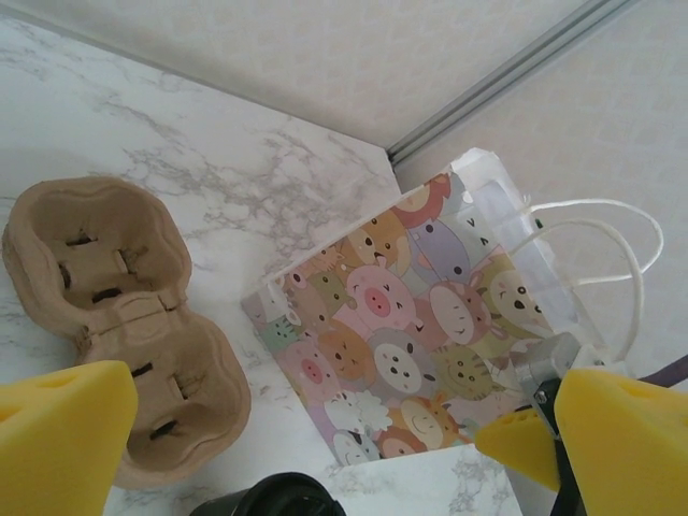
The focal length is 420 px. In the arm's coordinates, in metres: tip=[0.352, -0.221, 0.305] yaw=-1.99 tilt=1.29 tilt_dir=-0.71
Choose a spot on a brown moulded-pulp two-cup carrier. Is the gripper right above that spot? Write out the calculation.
Brown moulded-pulp two-cup carrier: pixel (97, 255)
Spot straight below the gripper: (27, 501)
Gap right in the image ~ -0.028 m (measured parallel to the ground, though from here the point appears right of the landing spot)
Gap up in the image ~ 0.158 m
Image right, in the arm's axes = (cos(yaw), sin(yaw)) = (cos(-1.99), sin(-1.99)) = (-0.407, -0.913)
Image up, in the arm's axes = (-sin(yaw), cos(yaw)) = (0.913, -0.407)
Move = gap right * image right + gap up * image up = -0.028 * (-0.407, -0.913) + 0.158 * (0.913, -0.407) = (0.156, -0.039) m
New position = tip + move = (0.352, -0.221) + (0.156, -0.039) = (0.508, -0.260) m
Distance to move = sqrt(0.156**2 + (-0.039)**2) = 0.161 m
Lined up (within 0.02 m)? 0.161 >= 0.02, so no
